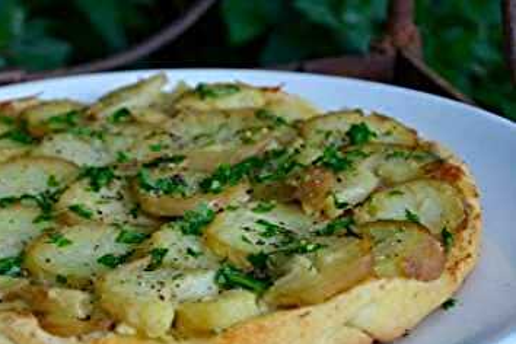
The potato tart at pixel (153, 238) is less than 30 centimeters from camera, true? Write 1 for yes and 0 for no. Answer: 0
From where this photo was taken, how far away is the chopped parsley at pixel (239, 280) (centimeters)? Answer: approx. 80.3 centimeters
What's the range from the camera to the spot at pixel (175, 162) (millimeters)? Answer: approx. 917 millimeters
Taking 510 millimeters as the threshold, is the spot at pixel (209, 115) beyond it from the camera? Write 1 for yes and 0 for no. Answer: 1
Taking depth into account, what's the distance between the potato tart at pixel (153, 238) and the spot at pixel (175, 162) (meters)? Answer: approx. 0.086 meters
